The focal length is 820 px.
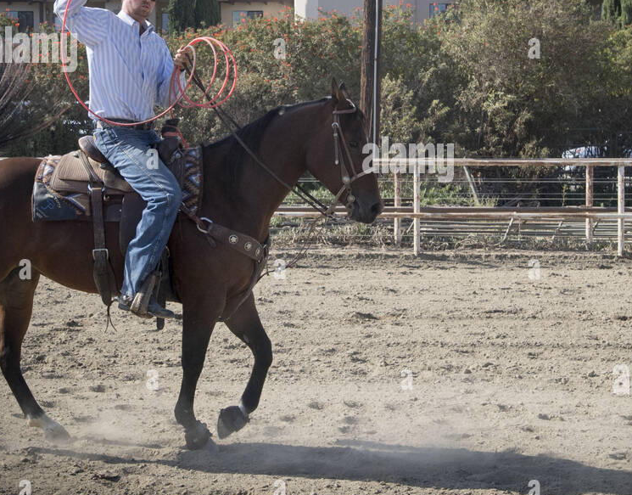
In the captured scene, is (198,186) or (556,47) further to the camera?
(556,47)

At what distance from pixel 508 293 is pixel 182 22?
2755 cm

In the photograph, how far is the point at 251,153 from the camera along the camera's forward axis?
5.01 metres

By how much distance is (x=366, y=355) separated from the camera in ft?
23.5

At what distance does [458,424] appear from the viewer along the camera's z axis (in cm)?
545

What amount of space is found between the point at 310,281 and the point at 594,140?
11.4 metres

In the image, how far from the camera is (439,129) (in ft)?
63.5

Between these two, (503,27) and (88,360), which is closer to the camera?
(88,360)

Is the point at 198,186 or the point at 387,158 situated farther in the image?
the point at 387,158

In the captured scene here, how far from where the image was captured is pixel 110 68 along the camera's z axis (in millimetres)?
4864

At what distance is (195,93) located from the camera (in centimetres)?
1702

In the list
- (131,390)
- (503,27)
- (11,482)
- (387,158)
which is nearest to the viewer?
(11,482)

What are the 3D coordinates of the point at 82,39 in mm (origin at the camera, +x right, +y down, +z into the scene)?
(-1327, -1193, 4820)

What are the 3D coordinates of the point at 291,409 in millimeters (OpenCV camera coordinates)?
(-162, 1123, 5853)

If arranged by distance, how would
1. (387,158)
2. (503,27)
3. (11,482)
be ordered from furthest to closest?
1. (503,27)
2. (387,158)
3. (11,482)

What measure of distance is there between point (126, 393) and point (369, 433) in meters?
1.96

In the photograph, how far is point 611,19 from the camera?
29308 millimetres

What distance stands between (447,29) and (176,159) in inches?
677

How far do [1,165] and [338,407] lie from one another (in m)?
2.72

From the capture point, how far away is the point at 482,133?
770 inches

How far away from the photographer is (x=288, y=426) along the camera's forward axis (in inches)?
217

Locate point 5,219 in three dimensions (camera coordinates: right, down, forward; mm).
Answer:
(-1828, -174, 5114)

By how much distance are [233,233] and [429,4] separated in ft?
110
